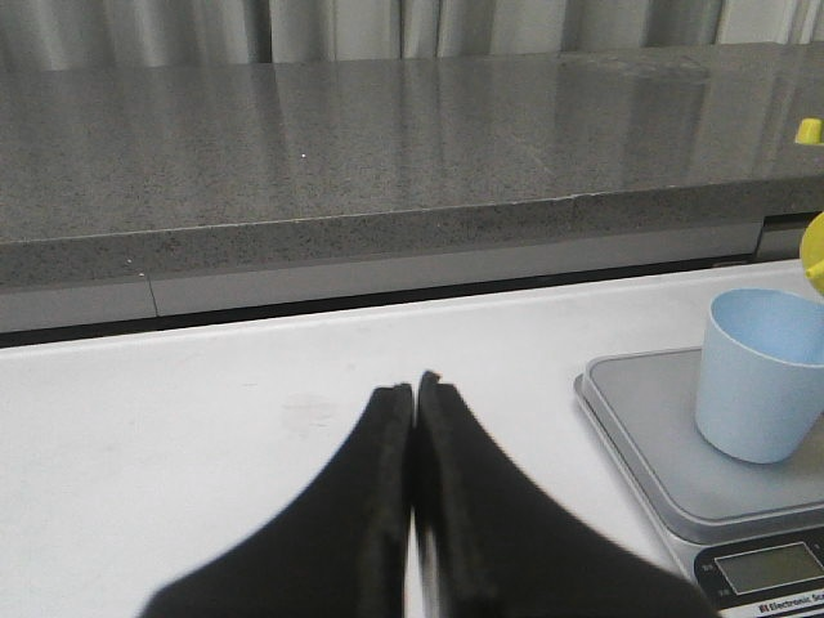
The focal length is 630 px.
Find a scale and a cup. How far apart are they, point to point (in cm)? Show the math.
Scale: pixel (739, 524), depth ≈ 34.5 cm
Cup: pixel (760, 402), depth ≈ 34.4 cm
Offset in the image plane ≈ 6.7 cm
Depth offset = 34.5 - 34.4 = 0.1 cm
Total distance = √(offset in the image plane² + depth offset²) = √(6.7² + 0.1²) = 6.7 cm
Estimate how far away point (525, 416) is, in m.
0.46
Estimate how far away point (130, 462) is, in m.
0.42
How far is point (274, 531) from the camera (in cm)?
7.1
